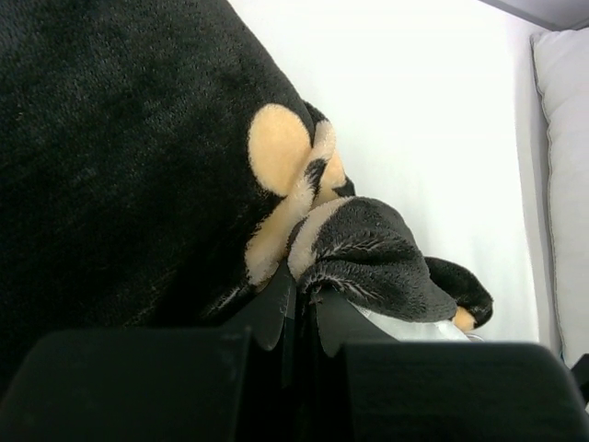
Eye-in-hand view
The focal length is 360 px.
Is the gap between the camera and the point at (x=475, y=75) smaller than 120 centimeters?
yes

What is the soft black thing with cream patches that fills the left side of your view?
A fuzzy fabric, like a blanket.

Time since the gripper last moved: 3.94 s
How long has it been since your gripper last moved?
It has been 3.94 s since my gripper last moved.

Is the gap between the camera and the spot at (x=368, y=249) smaller than 27 centimeters?
yes

What distance separates the point at (x=437, y=152) from the camera? No need to be exact.
~46 centimeters

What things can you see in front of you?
I see a fuzzy dark fabric with cream patches, a white surface, a pale cushion-like item with a seam at the right, and my dark gripper.

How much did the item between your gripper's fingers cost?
I can't tell its price from this photo.

Depth of the point at (x=548, y=207) from the viewer? No need to be exact.
~57 centimeters

